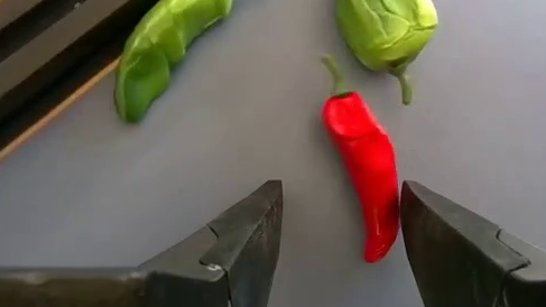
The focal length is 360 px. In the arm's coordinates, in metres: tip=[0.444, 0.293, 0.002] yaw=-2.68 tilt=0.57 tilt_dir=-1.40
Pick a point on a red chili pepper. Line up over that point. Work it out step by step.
Red chili pepper: pixel (361, 171)
Going straight down, the gripper lands at: (339, 197)
Gap right in the picture ≈ 0.005 m
Gap up in the picture ≈ 0.008 m
Picture right, in the arm's axes = (cos(yaw), sin(yaw)) = (cos(-2.68), sin(-2.68)) = (-0.895, -0.445)
Picture up, in the arm's axes = (-sin(yaw), cos(yaw)) = (0.445, -0.895)
Move = gap right × picture right + gap up × picture up = 0.005 × (-0.895, -0.445) + 0.008 × (0.445, -0.895) = (-0.001, -0.009) m
Goal = tip + move = (0.444, 0.293) + (-0.001, -0.009) = (0.443, 0.284) m
Distance to move = √((-0.001)² + (-0.009)²) = 0.009 m
Lined up before moving (within 0.02 m)? 0.009 < 0.02, so yes
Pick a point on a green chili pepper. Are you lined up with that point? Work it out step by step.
Green chili pepper: pixel (165, 37)
Going straight down, the gripper lands at: (339, 197)
Gap right in the picture ≈ -0.052 m
Gap up in the picture ≈ 0.043 m
Picture right, in the arm's axes = (cos(yaw), sin(yaw)) = (cos(-2.68), sin(-2.68)) = (-0.895, -0.445)
Picture up, in the arm's axes = (-sin(yaw), cos(yaw)) = (0.445, -0.895)
Move = gap right × picture right + gap up × picture up = -0.052 × (-0.895, -0.445) + 0.043 × (0.445, -0.895) = (0.066, -0.015) m
Goal = tip + move = (0.444, 0.293) + (0.066, -0.015) = (0.510, 0.278) m
Distance to move = √(0.066² + (-0.015)²) = 0.068 m
Lined up (within 0.02 m)? 0.068 ≥ 0.02, so no
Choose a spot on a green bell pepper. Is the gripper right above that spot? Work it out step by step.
Green bell pepper: pixel (385, 11)
Going straight down, the gripper lands at: (339, 197)
Gap right in the picture ≈ 0.011 m
Gap up in the picture ≈ 0.055 m
Picture right, in the arm's axes = (cos(yaw), sin(yaw)) = (cos(-2.68), sin(-2.68)) = (-0.895, -0.445)
Picture up, in the arm's axes = (-sin(yaw), cos(yaw)) = (0.445, -0.895)
Move = gap right × picture right + gap up × picture up = 0.011 × (-0.895, -0.445) + 0.055 × (0.445, -0.895) = (0.015, -0.054) m
Goal = tip + move = (0.444, 0.293) + (0.015, -0.054) = (0.459, 0.239) m
Distance to move = √(0.015² + (-0.054)²) = 0.056 m
Lined up (within 0.02 m)? 0.056 ≥ 0.02, so no
